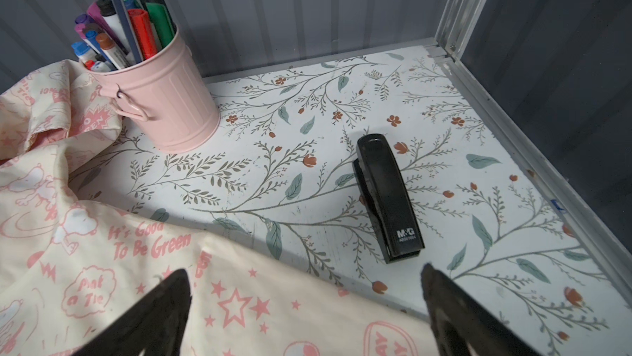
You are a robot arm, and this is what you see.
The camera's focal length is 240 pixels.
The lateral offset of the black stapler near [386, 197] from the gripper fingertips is 6.2 centimeters to the right.
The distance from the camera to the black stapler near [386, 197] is 20.2 centimeters.
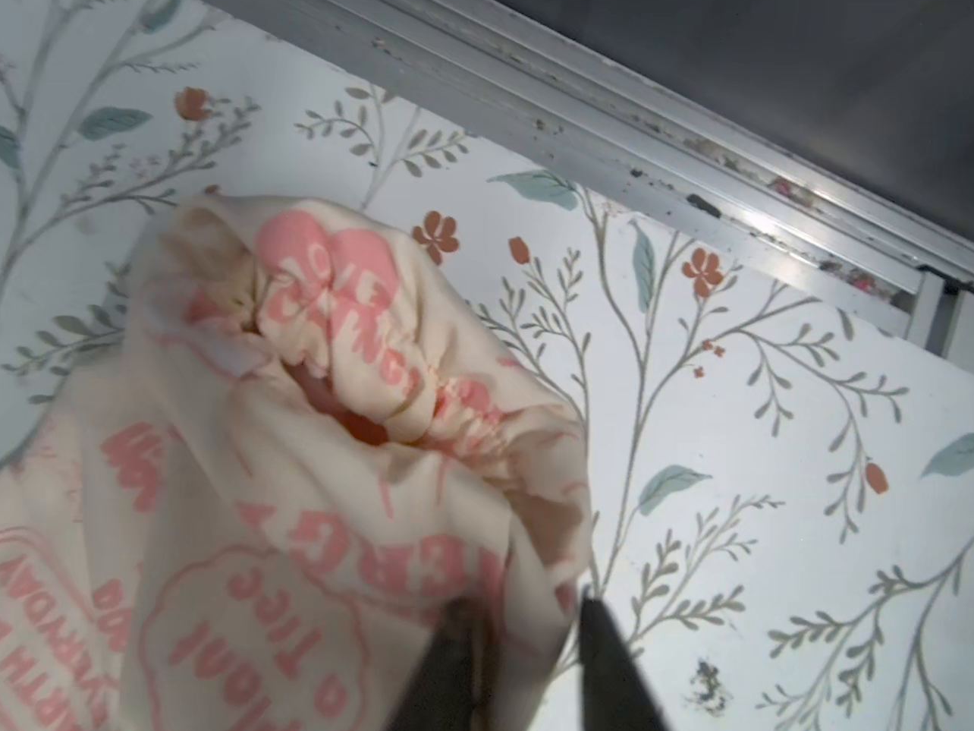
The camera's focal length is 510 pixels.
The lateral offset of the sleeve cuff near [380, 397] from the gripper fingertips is 4.1 centimeters to the left.
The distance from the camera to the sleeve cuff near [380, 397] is 13.0 centimeters.
